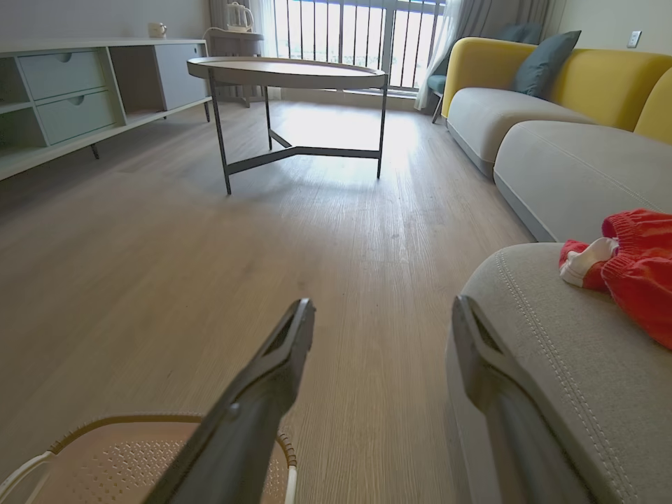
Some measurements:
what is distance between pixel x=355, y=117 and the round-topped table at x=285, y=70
5.7 ft or so.
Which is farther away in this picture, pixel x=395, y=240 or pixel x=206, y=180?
Pixel x=206, y=180 is further.
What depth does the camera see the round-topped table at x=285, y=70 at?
4.2 ft from the camera.
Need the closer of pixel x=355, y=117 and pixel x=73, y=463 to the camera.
Closer: pixel x=73, y=463
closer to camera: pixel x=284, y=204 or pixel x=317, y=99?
Pixel x=284, y=204 sits closer.
